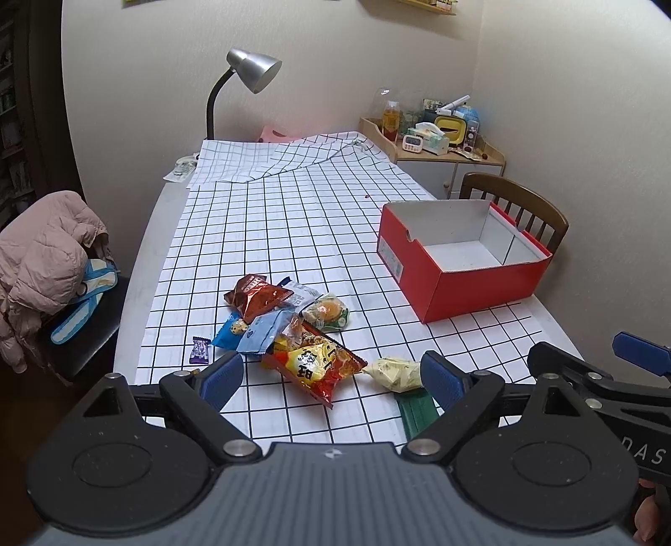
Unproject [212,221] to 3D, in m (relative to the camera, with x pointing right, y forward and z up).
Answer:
(-0.285, 0.695, 0.138)

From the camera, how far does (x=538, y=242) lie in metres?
0.521

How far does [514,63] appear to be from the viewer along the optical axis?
3.186 ft

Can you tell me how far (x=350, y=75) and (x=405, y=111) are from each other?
11.72 inches

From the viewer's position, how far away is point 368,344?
18.02 inches

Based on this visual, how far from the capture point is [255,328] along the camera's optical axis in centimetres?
39.8

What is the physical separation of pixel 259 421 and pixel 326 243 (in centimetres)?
39.8

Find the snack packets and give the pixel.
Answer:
(294, 332)

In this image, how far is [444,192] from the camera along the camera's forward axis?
1226mm

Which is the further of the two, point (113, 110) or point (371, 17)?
point (371, 17)

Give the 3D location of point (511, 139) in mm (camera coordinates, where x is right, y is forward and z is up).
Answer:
(804, 1150, 635)

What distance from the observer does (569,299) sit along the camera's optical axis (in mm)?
1015

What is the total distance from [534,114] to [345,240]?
1073 millimetres

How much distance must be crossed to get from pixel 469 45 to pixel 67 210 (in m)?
1.879

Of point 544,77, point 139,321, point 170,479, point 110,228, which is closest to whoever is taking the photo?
point 170,479

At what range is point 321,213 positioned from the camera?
0.750 m

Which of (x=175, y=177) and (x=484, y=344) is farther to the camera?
(x=175, y=177)

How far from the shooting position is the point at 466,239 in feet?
2.259
